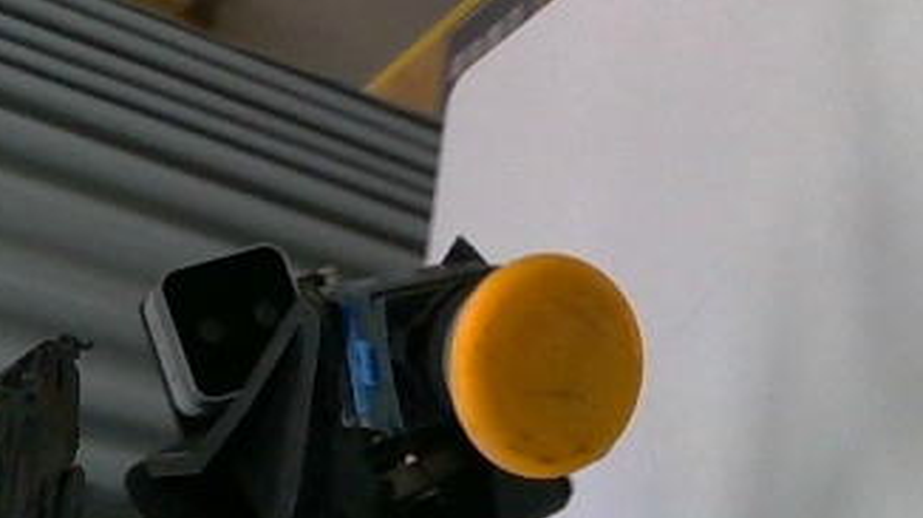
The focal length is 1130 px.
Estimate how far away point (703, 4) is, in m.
0.685
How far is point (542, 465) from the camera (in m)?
0.163
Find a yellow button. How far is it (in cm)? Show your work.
Pixel: (547, 360)
Edge pixels: (505, 263), (586, 465)
Size in the image = √((586 - 505)² + (465 - 263)²) = 218 px
Physical size ≈ 3.2 cm
Depth = focal length × physical size / size in the image = 1130 × 3.2 / 218 = 16.6 cm
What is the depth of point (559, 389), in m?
0.166
